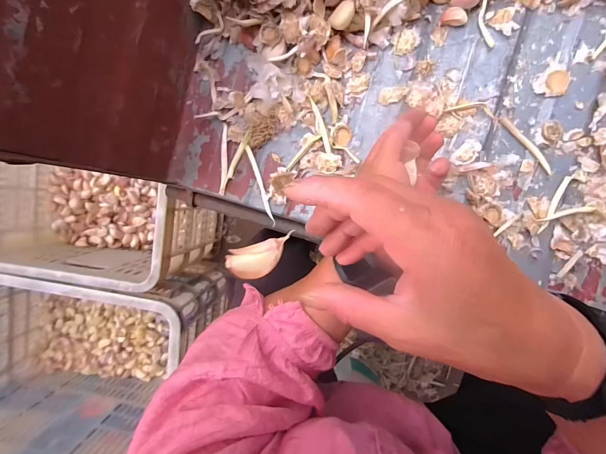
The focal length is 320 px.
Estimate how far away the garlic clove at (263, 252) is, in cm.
16.8
